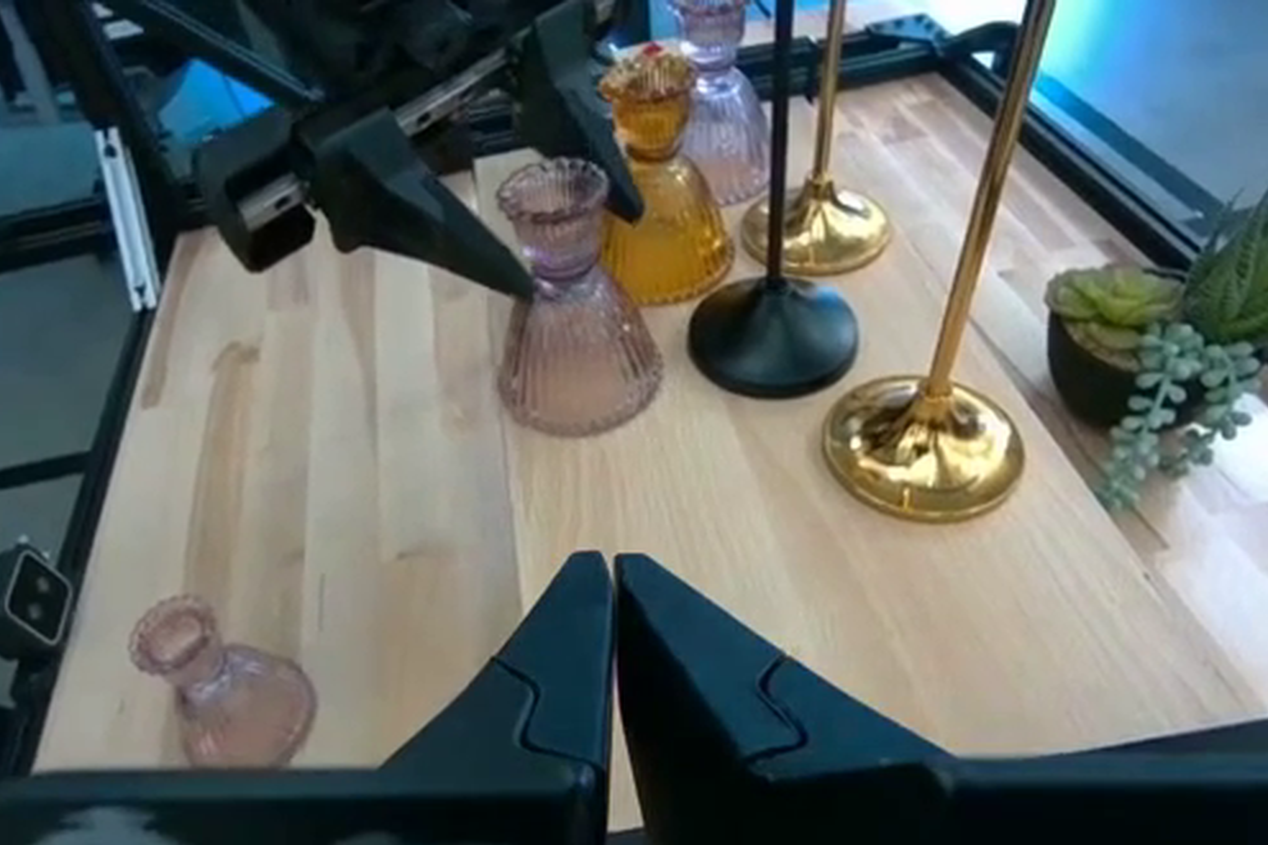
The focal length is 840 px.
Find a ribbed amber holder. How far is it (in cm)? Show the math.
Location: (667, 254)
Endpoints: (624, 60), (678, 300)
Size in the image = √((678 - 624)² + (300 - 60)²) = 246 px
Actual size ≈ 10.2 cm
Distance = focal length · actual size / size in the image = 840 · 10.2 / 246 = 34.8 cm
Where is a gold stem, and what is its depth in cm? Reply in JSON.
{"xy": [1007, 111], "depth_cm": 20.8}
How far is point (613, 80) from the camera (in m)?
0.340
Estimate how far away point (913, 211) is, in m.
0.634
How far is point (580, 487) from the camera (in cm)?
31.1
